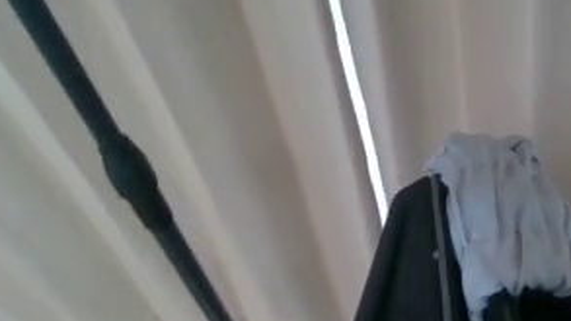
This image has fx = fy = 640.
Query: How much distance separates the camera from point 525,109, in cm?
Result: 78.8 centimetres
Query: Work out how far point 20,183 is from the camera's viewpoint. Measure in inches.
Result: 41.1 inches
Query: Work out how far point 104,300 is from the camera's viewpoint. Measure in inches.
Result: 50.2 inches
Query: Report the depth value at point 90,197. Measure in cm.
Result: 100.2 centimetres
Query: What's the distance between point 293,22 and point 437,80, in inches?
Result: 7.4 inches
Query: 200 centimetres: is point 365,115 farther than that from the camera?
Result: no
